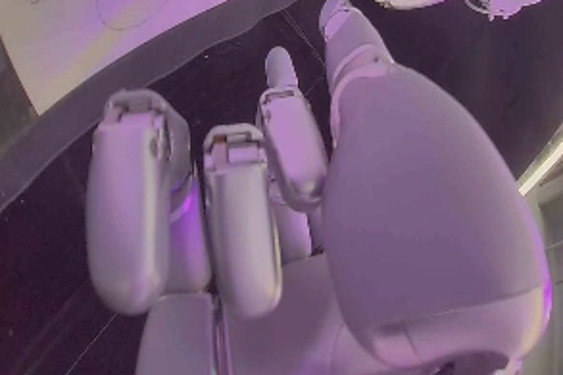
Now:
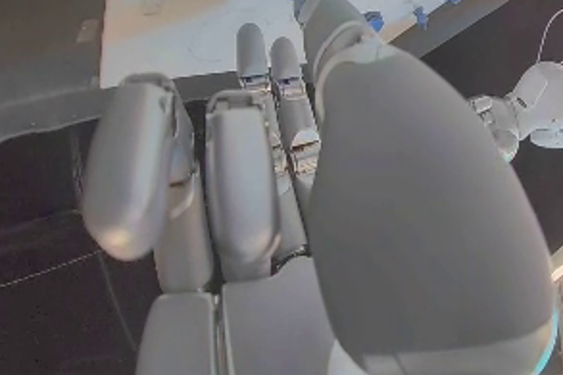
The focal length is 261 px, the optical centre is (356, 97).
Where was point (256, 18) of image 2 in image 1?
out of view
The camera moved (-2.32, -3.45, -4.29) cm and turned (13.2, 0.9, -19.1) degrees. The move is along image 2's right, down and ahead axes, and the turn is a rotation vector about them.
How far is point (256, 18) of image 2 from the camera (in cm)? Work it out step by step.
Match in image 1: out of view, so can't triangulate
Depth ~ 18.7 cm
